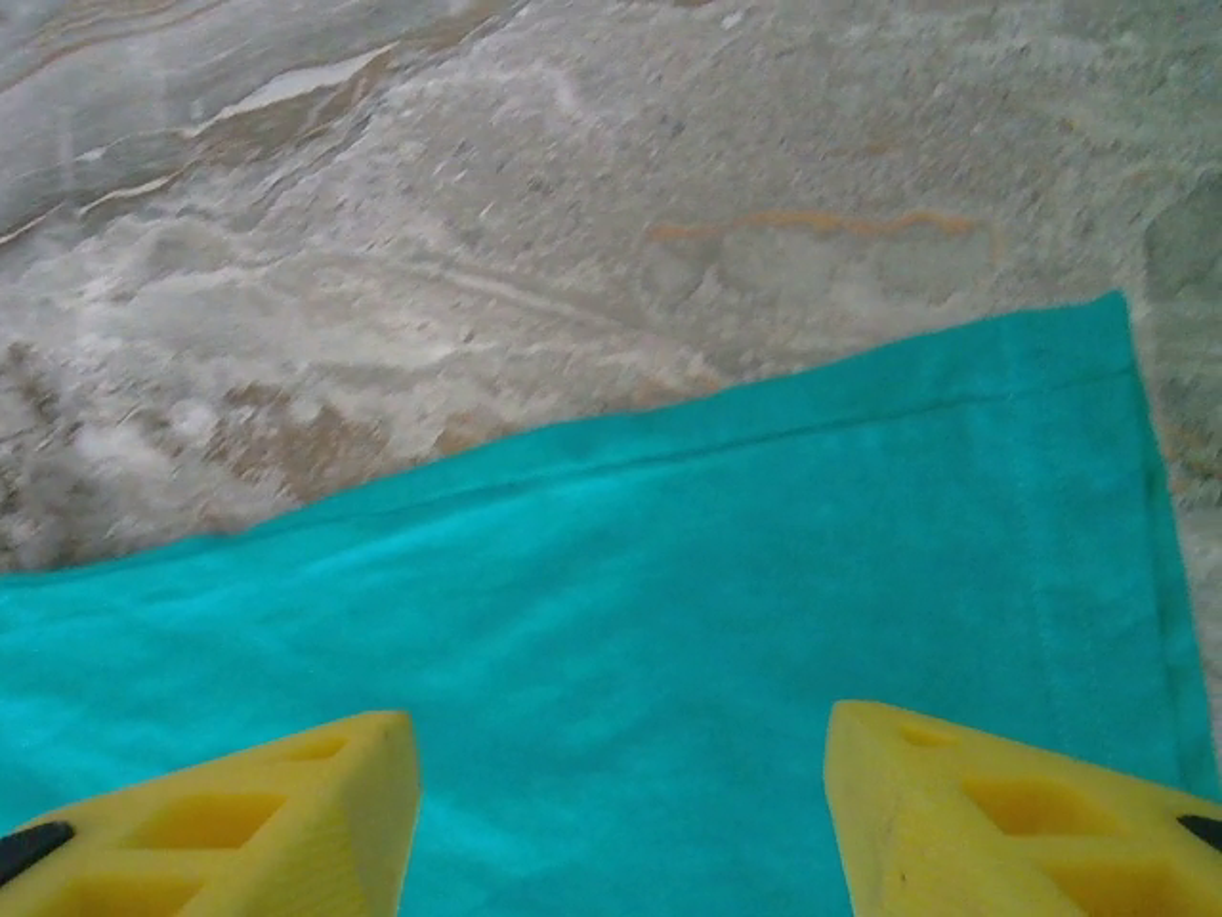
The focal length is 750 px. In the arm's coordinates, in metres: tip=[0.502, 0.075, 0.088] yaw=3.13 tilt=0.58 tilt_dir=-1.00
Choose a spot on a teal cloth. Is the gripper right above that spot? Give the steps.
Teal cloth: at (621, 612)
Where the gripper would land: (728, 636)
Error right in the picture: about -0.024 m
Error up in the picture: about 0.005 m
Picture right, in the arm's axes = (cos(yaw), sin(yaw)) = (cos(3.13), sin(3.13)) = (-1.000, 0.012)
Picture up, in the arm's axes = (-sin(yaw), cos(yaw)) = (-0.012, -1.000)
Move = error right * picture right + error up * picture up = -0.024 * (-1.000, 0.012) + 0.005 * (-0.012, -1.000) = (0.024, -0.005) m
Goal = tip + move = (0.502, 0.075) + (0.024, -0.005) = (0.526, 0.070) m
Distance to move = sqrt(0.024^2 + (-0.005)^2) = 0.025 m
Lined up (within 0.02 m)? 0.025 >= 0.02, so no
